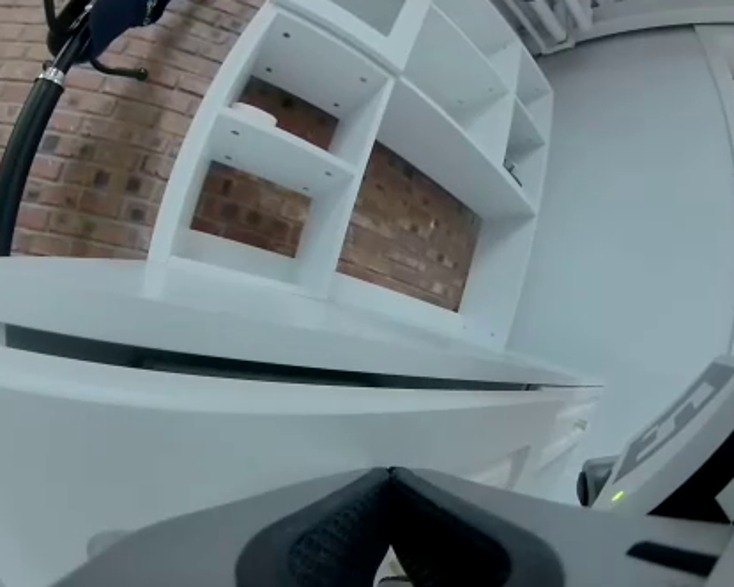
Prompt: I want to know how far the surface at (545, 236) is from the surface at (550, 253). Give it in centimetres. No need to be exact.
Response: 10 cm

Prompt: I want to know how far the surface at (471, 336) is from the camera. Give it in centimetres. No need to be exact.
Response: 101 cm

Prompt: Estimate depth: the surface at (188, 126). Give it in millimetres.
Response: 589 mm

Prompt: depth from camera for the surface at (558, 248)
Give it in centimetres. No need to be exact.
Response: 107 cm

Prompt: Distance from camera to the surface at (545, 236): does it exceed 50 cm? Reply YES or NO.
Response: YES

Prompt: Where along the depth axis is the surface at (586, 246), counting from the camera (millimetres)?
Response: 966 mm

